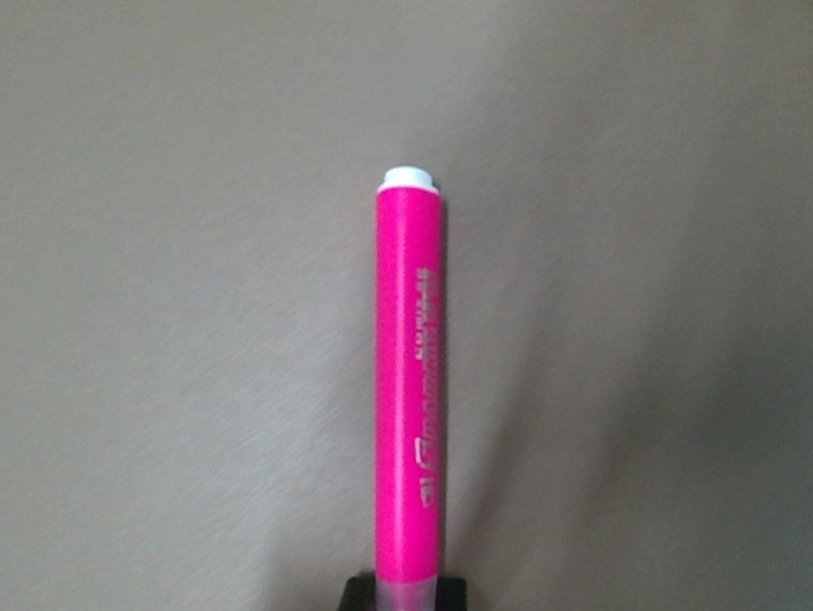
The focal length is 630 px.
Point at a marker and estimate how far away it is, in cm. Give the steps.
Position in the image: (408, 373)
Endpoints: (377, 450), (442, 450)
Apparent size = 442 − 377 = 65 px
Actual size ≈ 1.5 cm
Distance = focal length × actual size / apparent size = 630 × 1.5 / 65 = 14.5 cm
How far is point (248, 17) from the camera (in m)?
0.15
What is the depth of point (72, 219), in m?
0.15
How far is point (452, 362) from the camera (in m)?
0.15
